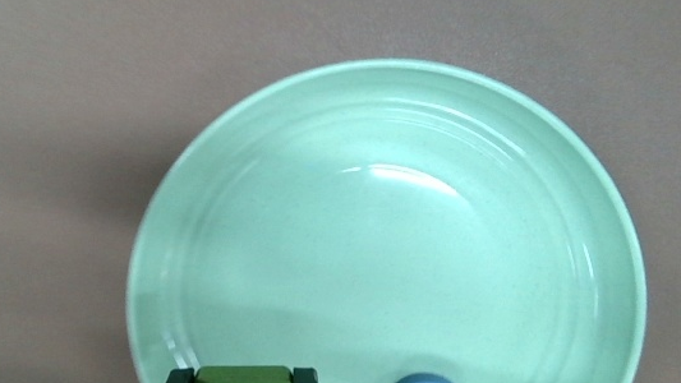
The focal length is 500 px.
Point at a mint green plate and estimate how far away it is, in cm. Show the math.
Location: (374, 253)
Edge pixels: (153, 197), (644, 325)
Apparent span = √((644 - 153)² + (325 - 197)²) = 507 px
True span ≈ 19.4 cm
Distance = focal length · true span / apparent span = 500 · 19.4 / 507 = 19.1 cm
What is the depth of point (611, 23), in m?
0.193
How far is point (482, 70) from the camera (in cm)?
20.0
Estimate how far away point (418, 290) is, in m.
0.211
